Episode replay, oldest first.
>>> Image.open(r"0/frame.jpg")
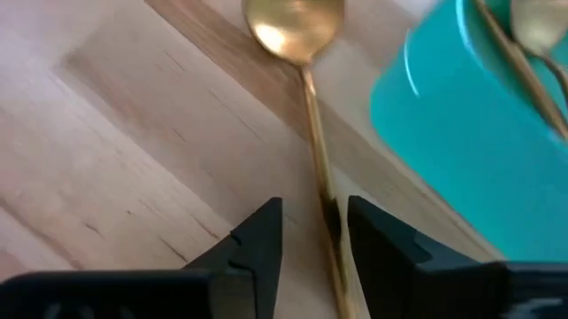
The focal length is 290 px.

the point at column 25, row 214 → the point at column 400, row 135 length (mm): 143
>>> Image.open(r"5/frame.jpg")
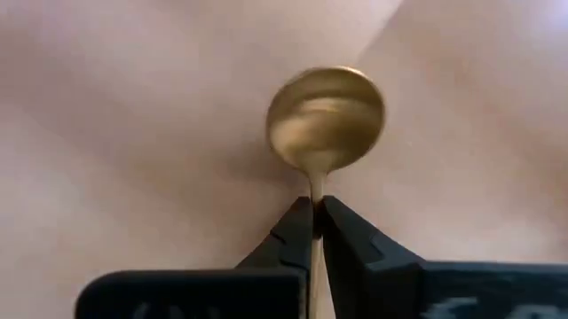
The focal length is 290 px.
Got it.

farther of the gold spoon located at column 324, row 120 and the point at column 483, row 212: point at column 483, row 212
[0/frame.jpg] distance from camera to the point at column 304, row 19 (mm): 120
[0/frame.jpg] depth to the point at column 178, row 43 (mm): 116
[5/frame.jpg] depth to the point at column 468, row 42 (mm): 105
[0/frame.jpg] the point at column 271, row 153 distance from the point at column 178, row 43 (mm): 58
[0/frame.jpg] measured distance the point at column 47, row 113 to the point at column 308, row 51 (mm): 103
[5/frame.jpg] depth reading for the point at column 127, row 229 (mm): 103
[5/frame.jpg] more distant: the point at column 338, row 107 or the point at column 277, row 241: point at column 338, row 107
